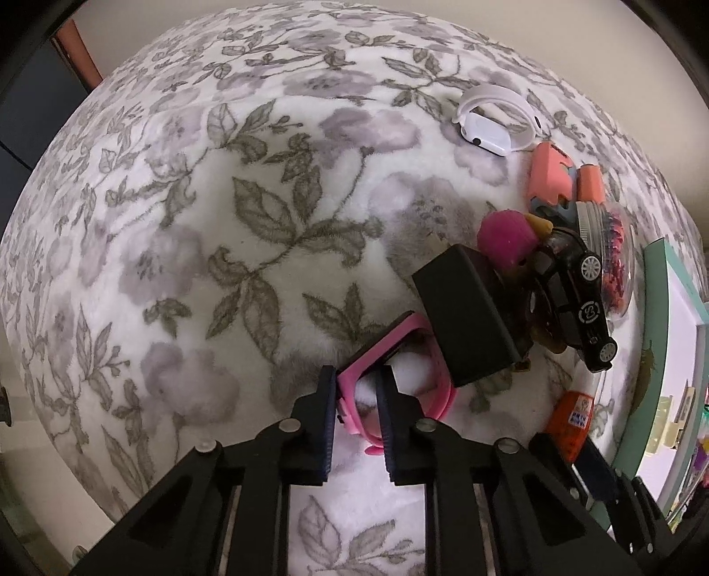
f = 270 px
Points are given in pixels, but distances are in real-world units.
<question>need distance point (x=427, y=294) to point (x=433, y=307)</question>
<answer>0.6 centimeters</answer>
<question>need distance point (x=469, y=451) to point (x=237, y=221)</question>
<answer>15.6 centimeters</answer>
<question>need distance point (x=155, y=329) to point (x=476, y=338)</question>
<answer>16.4 centimeters</answer>
